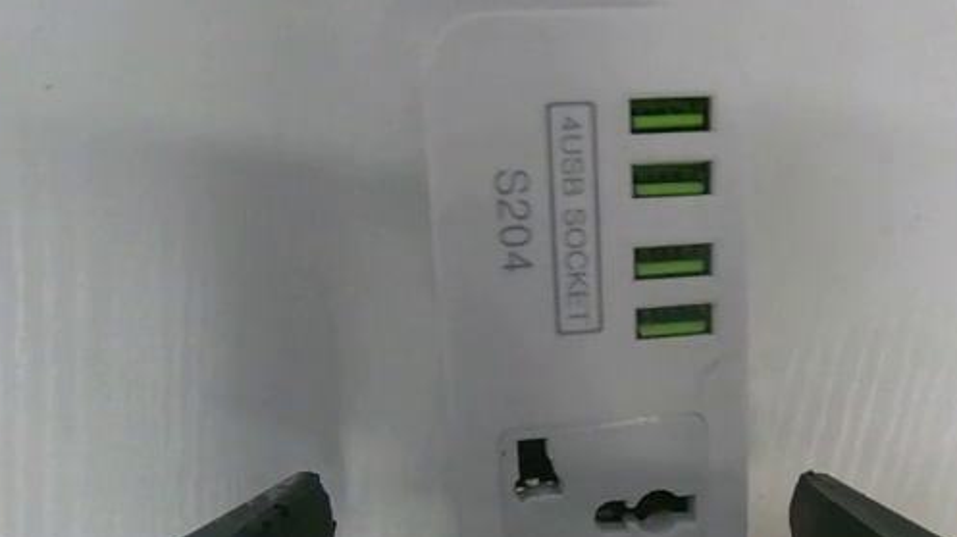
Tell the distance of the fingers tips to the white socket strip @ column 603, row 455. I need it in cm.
2.0
